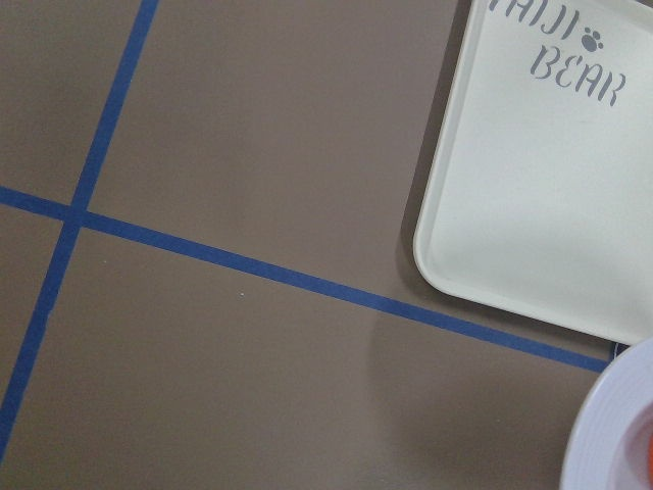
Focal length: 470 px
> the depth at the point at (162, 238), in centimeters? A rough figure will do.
30 cm
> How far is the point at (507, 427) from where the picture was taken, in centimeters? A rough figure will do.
34 cm
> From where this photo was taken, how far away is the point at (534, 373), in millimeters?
347 mm
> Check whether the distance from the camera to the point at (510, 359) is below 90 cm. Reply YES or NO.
YES
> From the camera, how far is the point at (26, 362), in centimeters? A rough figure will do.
28 cm
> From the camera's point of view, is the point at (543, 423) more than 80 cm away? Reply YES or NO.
NO
